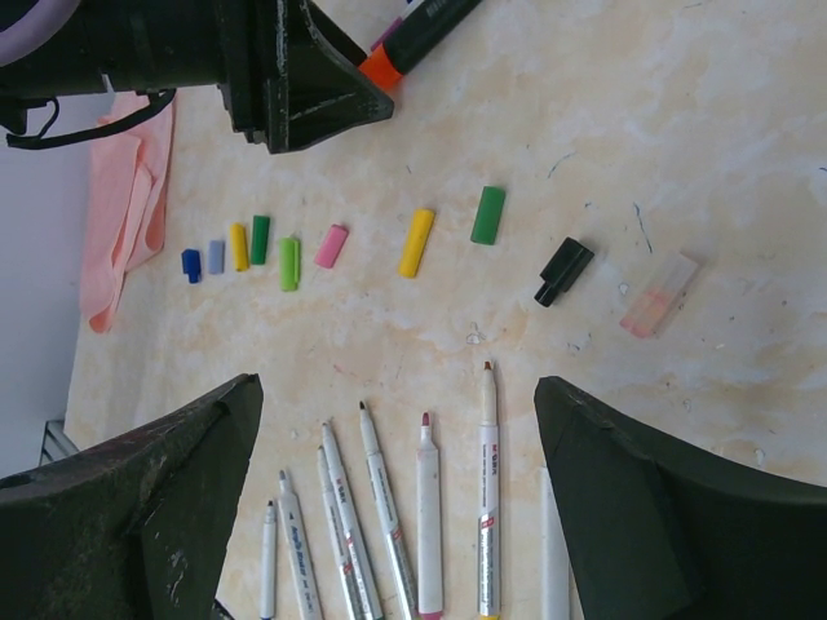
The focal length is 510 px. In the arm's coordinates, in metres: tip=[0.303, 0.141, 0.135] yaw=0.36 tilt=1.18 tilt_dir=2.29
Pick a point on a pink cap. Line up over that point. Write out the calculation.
Pink cap: pixel (331, 246)
Spot straight below the gripper: (570, 392)
Error right in the picture ≈ -0.163 m
Error up in the picture ≈ 0.102 m
Picture right, in the arm's axes = (cos(yaw), sin(yaw)) = (cos(0.36), sin(0.36)) = (0.936, 0.352)
Picture up, in the arm's axes = (-sin(yaw), cos(yaw)) = (-0.352, 0.936)
Move = error right · picture right + error up · picture up = -0.163 · (0.936, 0.352) + 0.102 · (-0.352, 0.936) = (-0.188, 0.038) m
Goal = tip + move = (0.303, 0.141) + (-0.188, 0.038) = (0.115, 0.179) m
Length of the move = √((-0.188)² + 0.038²) = 0.192 m
Lined up before the move (within 0.02 m)? 0.192 ≥ 0.02, so no
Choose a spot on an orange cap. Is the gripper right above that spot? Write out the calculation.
Orange cap: pixel (377, 67)
Spot straight below the gripper: (570, 392)
Error right in the picture ≈ -0.108 m
Error up in the picture ≈ 0.210 m
Picture right, in the arm's axes = (cos(yaw), sin(yaw)) = (cos(0.36), sin(0.36)) = (0.936, 0.352)
Picture up, in the arm's axes = (-sin(yaw), cos(yaw)) = (-0.352, 0.936)
Move = error right · picture right + error up · picture up = -0.108 · (0.936, 0.352) + 0.210 · (-0.352, 0.936) = (-0.175, 0.159) m
Goal = tip + move = (0.303, 0.141) + (-0.175, 0.159) = (0.128, 0.300) m
Length of the move = √((-0.175)² + 0.159²) = 0.236 m
Lined up (within 0.02 m)? 0.236 ≥ 0.02, so no
